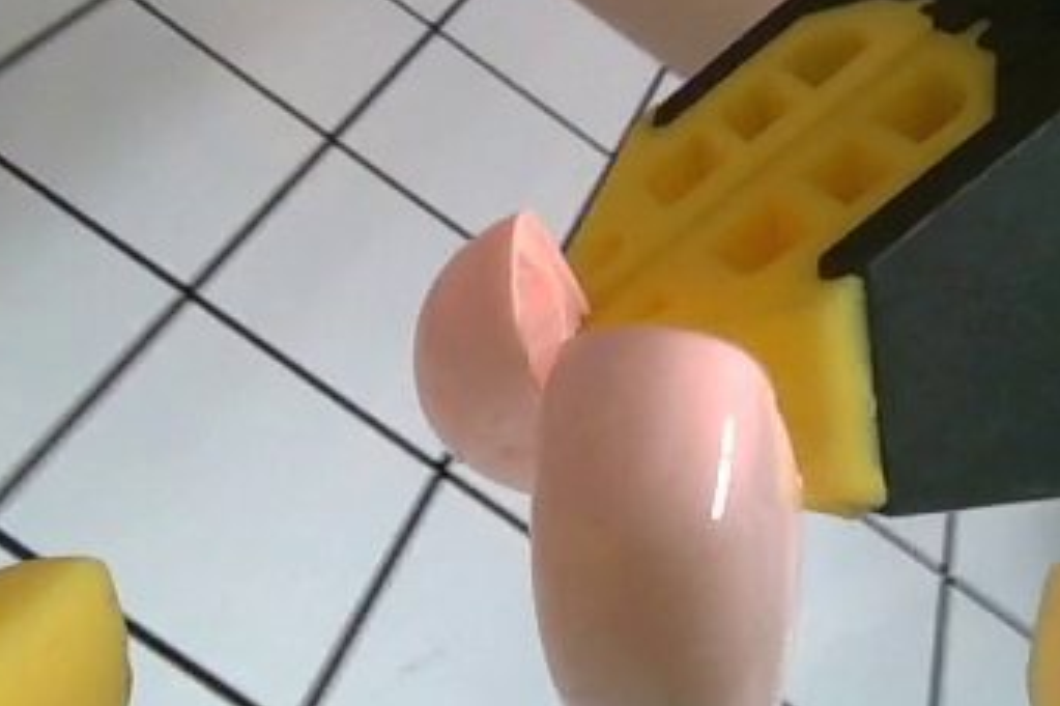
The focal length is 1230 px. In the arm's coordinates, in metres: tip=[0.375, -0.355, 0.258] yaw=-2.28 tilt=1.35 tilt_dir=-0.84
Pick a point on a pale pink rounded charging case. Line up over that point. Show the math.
Pale pink rounded charging case: pixel (641, 430)
Where the gripper would land: below the image
Offset right in the image ≈ 0.003 m
Offset up in the image ≈ 0.015 m
Image right, in the arm's axes = (cos(yaw), sin(yaw)) = (cos(-2.28), sin(-2.28)) = (-0.651, -0.759)
Image up, in the arm's axes = (-sin(yaw), cos(yaw)) = (0.759, -0.651)
Move = offset right × image right + offset up × image up = 0.003 × (-0.651, -0.759) + 0.015 × (0.759, -0.651) = (0.009, -0.012) m
Goal = tip + move = (0.375, -0.355) + (0.009, -0.012) = (0.384, -0.367) m
Distance to move = √(0.009² + (-0.012)²) = 0.015 m
Lined up already (within 0.02 m)? 0.015 < 0.02, so yes
